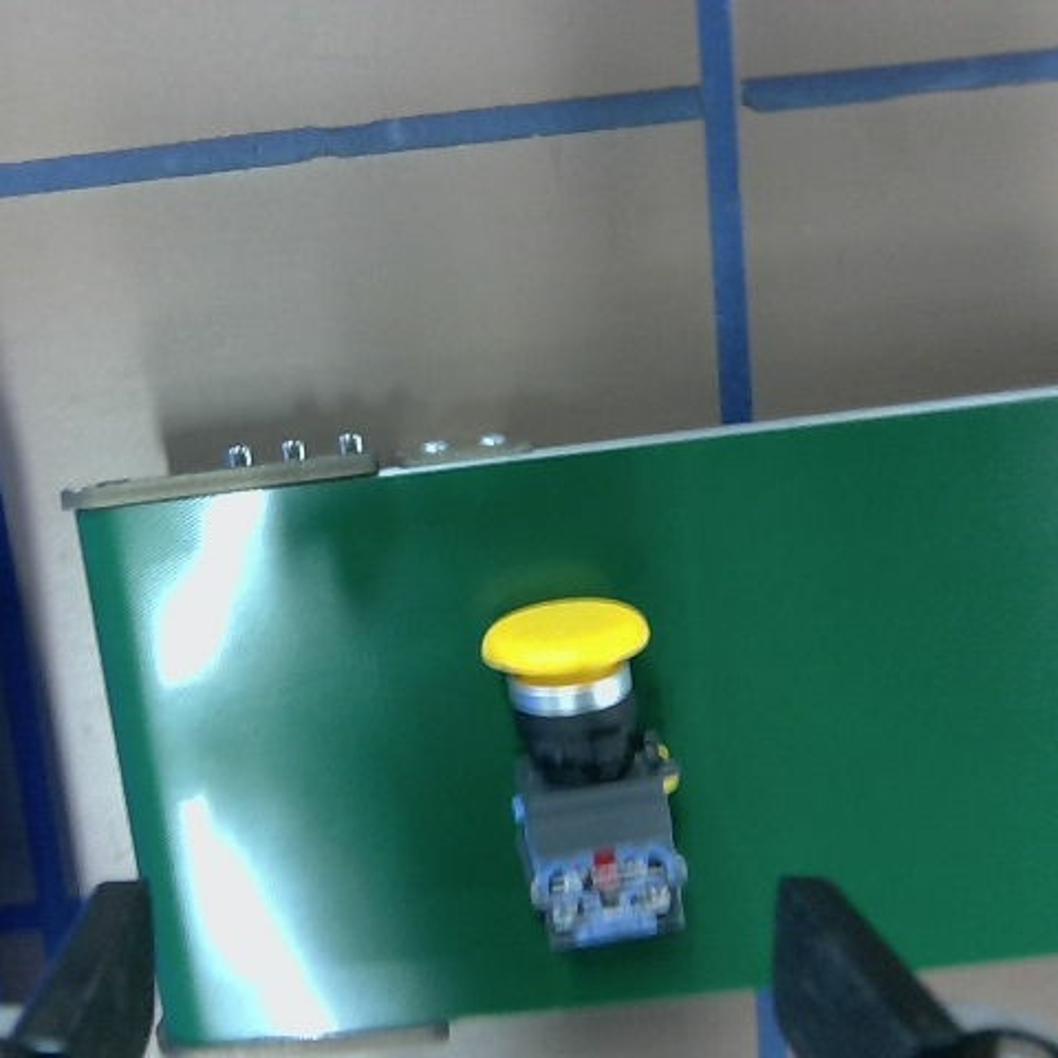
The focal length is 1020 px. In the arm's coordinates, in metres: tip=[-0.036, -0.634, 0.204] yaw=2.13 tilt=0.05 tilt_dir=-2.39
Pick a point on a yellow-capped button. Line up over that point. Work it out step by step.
Yellow-capped button: pixel (567, 640)
Going straight down, the gripper lands at: (448, 725)
Gap right in the image ≈ 0.029 m
Gap up in the image ≈ 0.024 m
Image right, in the arm's axes = (cos(yaw), sin(yaw)) = (cos(2.13), sin(2.13)) = (-0.531, 0.848)
Image up, in the arm's axes = (-sin(yaw), cos(yaw)) = (-0.848, -0.531)
Move = gap right × image right + gap up × image up = 0.029 × (-0.531, 0.848) + 0.024 × (-0.848, -0.531) = (-0.036, 0.012) m
Target = tip + move = (-0.036, -0.634) + (-0.036, 0.012) = (-0.072, -0.622) m
Distance to move = √((-0.036)² + 0.012²) = 0.038 m
Lined up already (within 0.02 m)? 0.038 ≥ 0.02, so no
